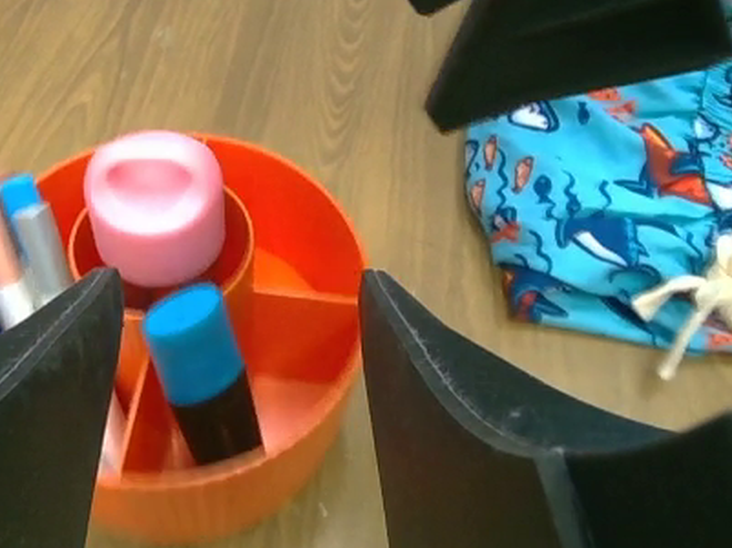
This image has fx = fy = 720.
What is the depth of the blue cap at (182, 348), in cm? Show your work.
Real span ~ 2.6 cm
Endpoints: (151, 358), (233, 332)
Apparent span = sqrt((233 - 151)**2 + (358 - 332)**2) = 86 px
Distance from the camera = focal length * real span / apparent span = 720 * 2.6 / 86 = 21.8 cm
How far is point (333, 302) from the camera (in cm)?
25.6
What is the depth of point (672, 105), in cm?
40.5
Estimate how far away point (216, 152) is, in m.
0.310
